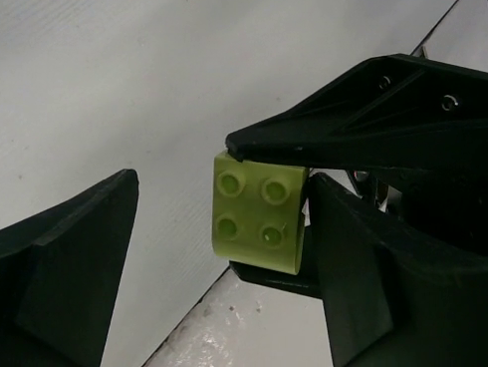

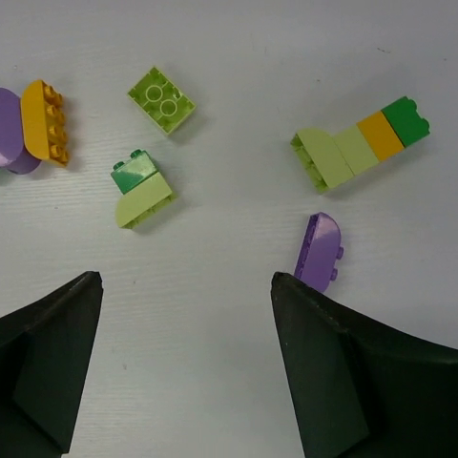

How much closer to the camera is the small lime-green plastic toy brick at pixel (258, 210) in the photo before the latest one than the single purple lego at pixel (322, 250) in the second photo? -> 12.0 centimetres
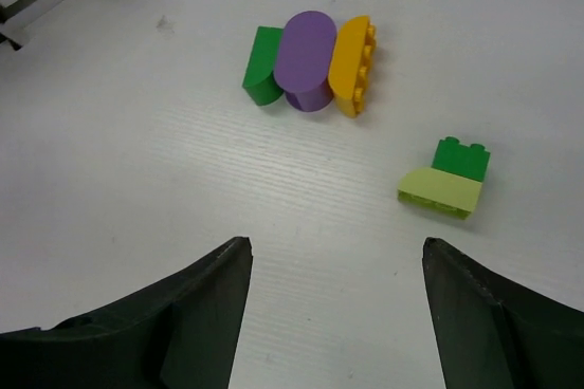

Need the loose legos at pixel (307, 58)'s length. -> 6.8 centimetres
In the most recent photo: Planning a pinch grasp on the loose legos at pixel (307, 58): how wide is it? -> 3.8 centimetres
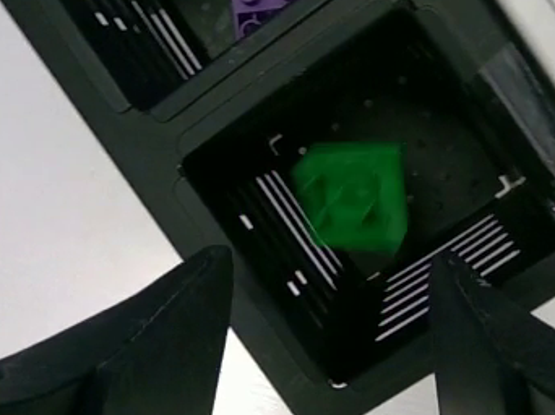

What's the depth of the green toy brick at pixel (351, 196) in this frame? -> 24.6 centimetres
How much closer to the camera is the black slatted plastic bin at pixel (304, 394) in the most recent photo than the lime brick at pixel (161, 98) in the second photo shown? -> 11.0 centimetres
